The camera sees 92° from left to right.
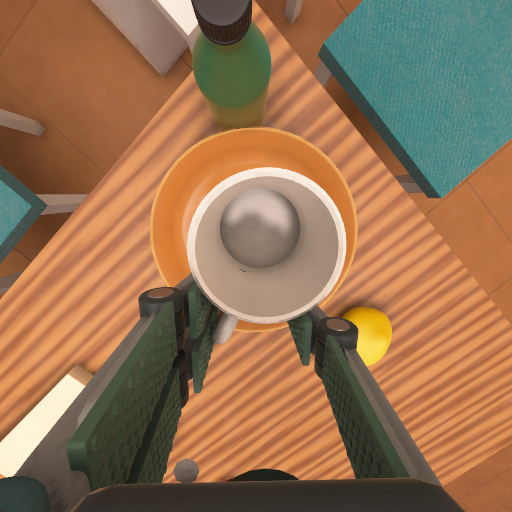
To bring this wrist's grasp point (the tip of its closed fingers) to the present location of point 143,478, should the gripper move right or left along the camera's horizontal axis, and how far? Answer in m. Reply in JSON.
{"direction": "left", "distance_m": 0.030}

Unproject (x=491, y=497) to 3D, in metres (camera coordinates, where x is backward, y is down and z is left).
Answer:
(-1.550, 1.531, -1.493)

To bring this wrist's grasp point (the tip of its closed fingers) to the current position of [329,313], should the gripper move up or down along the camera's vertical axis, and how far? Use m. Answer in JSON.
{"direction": "down", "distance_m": 0.057}

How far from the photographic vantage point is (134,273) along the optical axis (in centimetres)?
37.8

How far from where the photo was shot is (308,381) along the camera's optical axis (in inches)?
17.01

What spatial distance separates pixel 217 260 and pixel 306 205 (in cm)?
7.2

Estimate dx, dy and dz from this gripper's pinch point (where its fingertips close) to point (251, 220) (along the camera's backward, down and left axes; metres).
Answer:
(-0.039, -0.067, 0.000)

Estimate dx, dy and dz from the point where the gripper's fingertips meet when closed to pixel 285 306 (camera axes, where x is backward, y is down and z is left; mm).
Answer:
(29, -7, -21)

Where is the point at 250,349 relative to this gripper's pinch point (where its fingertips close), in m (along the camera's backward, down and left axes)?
(-0.242, 0.122, 0.006)

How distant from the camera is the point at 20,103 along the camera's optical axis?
96.9cm

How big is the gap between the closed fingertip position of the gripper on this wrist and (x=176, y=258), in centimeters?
20.2

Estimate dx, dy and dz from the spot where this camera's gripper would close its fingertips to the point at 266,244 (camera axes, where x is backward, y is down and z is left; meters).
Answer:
(-0.044, -0.047, -0.013)

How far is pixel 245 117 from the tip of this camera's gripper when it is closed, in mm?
191

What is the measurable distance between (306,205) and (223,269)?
0.07 meters

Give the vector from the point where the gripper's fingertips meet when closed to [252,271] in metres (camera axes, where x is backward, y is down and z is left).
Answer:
(-0.038, -0.023, -0.001)

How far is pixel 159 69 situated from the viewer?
90.6 cm

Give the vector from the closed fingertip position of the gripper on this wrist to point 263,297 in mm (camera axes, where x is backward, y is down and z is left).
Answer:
(12, -10, -9)

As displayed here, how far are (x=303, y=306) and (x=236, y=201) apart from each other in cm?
11.2

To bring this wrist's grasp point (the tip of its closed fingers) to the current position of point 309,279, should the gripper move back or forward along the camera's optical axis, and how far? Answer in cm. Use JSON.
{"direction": "back", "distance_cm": 1.9}

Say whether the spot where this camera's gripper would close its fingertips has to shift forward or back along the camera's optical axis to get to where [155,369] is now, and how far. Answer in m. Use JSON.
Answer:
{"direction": "back", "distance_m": 0.088}
